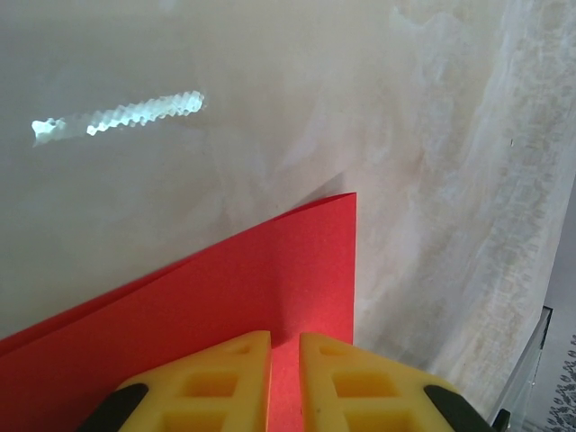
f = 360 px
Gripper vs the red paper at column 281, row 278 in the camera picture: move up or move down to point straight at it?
up
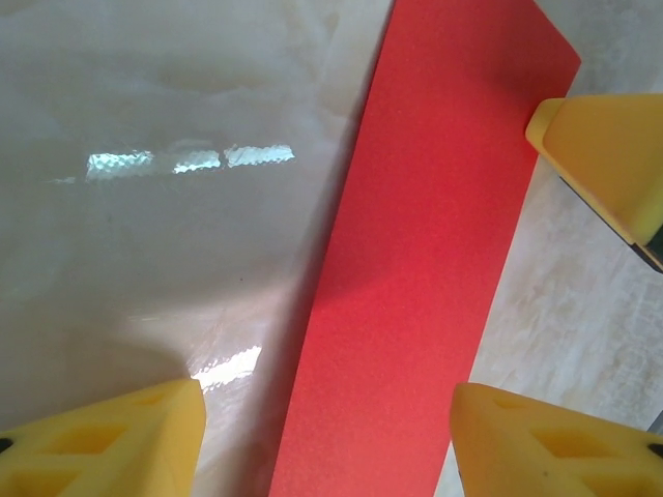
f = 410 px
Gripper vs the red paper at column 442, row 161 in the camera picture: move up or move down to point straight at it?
up
